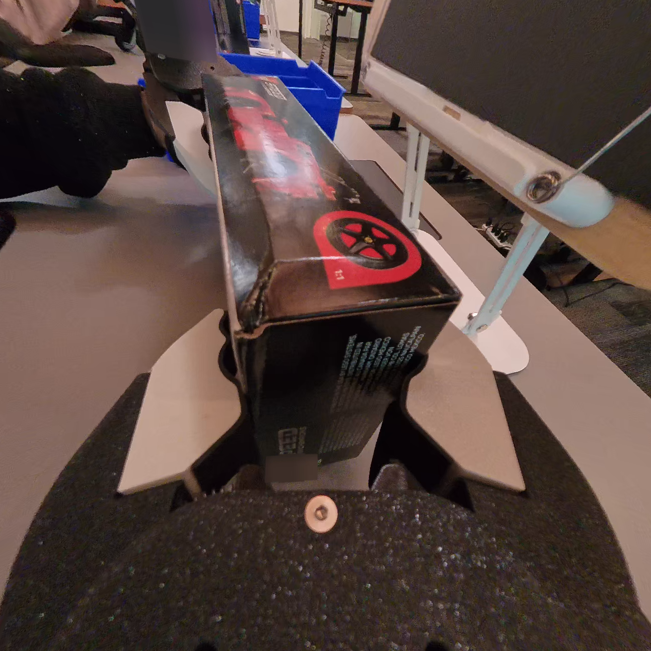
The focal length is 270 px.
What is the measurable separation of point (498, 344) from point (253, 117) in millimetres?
266

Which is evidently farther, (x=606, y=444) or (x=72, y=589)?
(x=606, y=444)

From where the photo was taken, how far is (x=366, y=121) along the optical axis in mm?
3007

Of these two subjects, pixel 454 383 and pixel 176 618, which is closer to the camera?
pixel 176 618

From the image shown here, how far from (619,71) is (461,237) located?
0.30m

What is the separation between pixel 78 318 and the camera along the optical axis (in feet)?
0.78

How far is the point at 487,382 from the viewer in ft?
0.27

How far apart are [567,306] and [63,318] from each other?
1831 mm

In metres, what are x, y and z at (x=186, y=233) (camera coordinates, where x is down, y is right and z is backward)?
(-0.108, -0.164, -0.323)

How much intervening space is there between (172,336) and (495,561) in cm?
25.0

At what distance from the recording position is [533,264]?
1.48 meters

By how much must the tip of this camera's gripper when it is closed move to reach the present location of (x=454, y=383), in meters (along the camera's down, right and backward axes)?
(0.027, 0.039, 0.063)

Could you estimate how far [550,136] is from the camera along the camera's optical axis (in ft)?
0.38

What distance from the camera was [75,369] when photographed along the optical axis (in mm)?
208

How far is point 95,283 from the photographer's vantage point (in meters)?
0.26

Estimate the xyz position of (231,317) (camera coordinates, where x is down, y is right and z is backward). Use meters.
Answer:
(-0.002, -0.024, -0.071)

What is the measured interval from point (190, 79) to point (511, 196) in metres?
0.28

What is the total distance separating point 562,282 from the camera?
58.71 inches

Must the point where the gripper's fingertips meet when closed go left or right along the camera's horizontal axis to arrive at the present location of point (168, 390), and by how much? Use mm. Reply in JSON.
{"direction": "left", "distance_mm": 45}

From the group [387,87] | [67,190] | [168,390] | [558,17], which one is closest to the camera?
[168,390]

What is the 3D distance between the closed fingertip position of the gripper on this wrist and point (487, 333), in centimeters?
20.2

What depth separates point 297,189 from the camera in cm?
9.7

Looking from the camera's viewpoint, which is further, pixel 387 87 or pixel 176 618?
pixel 387 87

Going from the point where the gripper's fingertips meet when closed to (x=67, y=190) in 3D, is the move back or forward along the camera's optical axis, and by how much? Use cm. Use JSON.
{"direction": "forward", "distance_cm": 17.1}

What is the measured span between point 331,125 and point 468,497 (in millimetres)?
528

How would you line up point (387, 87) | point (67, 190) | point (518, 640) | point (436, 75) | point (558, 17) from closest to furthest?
point (518, 640) < point (558, 17) < point (436, 75) < point (387, 87) < point (67, 190)

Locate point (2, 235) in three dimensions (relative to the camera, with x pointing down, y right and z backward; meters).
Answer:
(-0.092, -0.332, -0.281)
